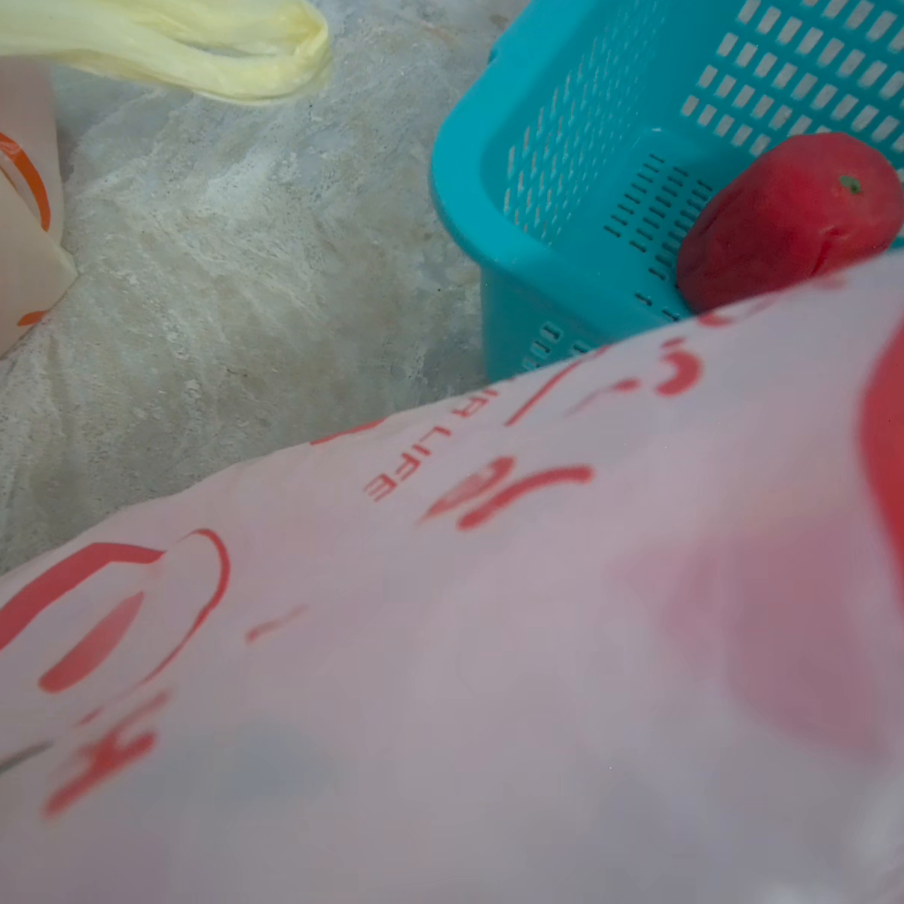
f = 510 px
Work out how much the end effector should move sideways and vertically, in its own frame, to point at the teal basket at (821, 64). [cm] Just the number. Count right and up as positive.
[20.4, 13.7]
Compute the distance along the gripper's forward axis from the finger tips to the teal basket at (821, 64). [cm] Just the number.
23.5
